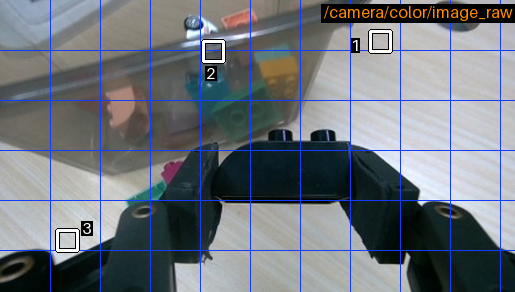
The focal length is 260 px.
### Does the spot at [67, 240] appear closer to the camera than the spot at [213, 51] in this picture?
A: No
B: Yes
A

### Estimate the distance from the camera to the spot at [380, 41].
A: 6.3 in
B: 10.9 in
B

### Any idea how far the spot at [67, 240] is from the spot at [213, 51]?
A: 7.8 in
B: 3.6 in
A

